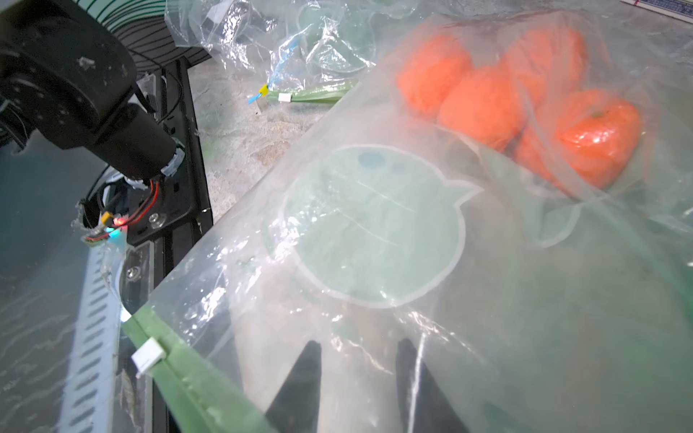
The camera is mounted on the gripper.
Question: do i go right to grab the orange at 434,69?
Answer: yes

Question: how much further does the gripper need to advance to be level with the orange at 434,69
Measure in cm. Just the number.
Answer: 18.0

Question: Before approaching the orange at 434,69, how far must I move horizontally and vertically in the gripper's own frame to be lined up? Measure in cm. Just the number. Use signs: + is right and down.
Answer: 6.8, -9.8

